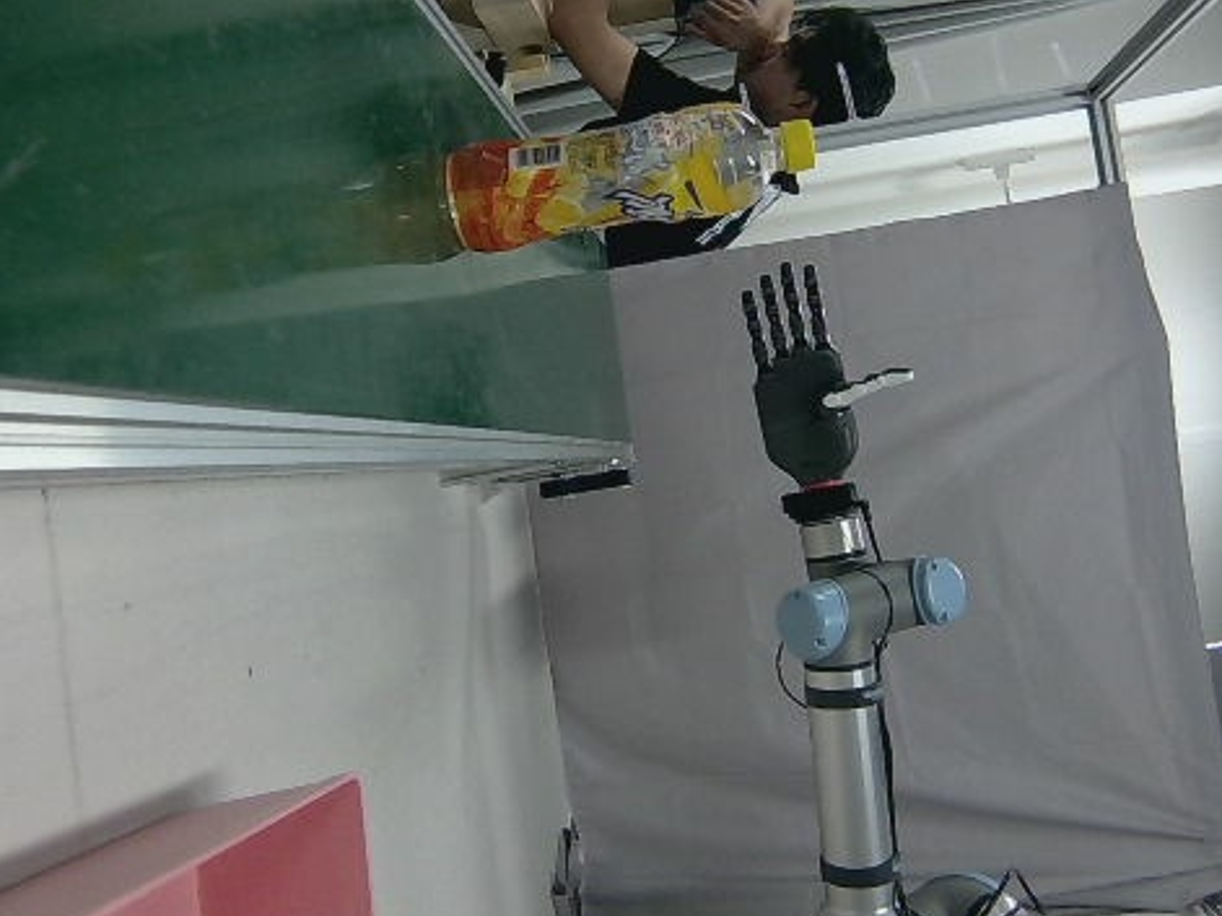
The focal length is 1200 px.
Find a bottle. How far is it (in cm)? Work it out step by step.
Position in the image: (585, 188)
Edge pixels: (622, 126), (638, 221)
Size in the image = sqrt((638 - 622)^2 + (221 - 126)^2) = 96 px
Physical size: about 6.0 cm
Depth = focal length * physical size / size in the image = 1200 * 6.0 / 96 = 75.0 cm
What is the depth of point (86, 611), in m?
0.63
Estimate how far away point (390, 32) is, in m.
0.63
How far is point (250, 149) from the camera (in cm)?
41.9
